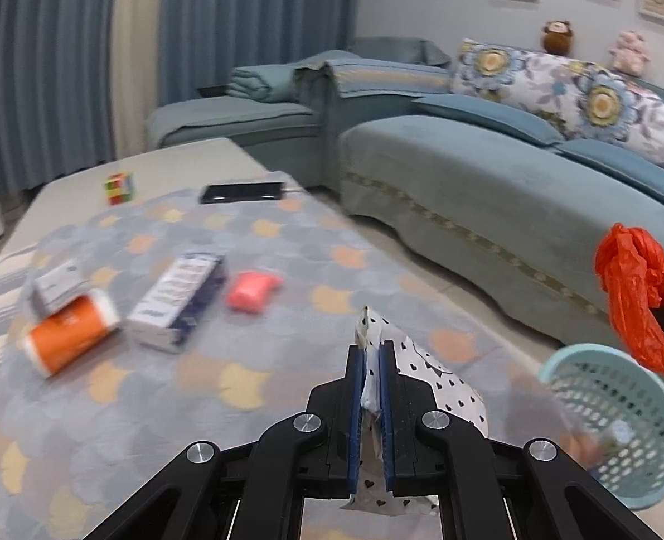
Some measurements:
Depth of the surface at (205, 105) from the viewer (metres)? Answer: 1.515 meters.
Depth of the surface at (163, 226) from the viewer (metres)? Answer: 0.529 meters.
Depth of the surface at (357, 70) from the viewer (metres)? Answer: 1.210 meters.
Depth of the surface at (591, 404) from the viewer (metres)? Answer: 0.416 meters.
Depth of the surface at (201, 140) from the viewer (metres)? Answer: 1.175 meters.
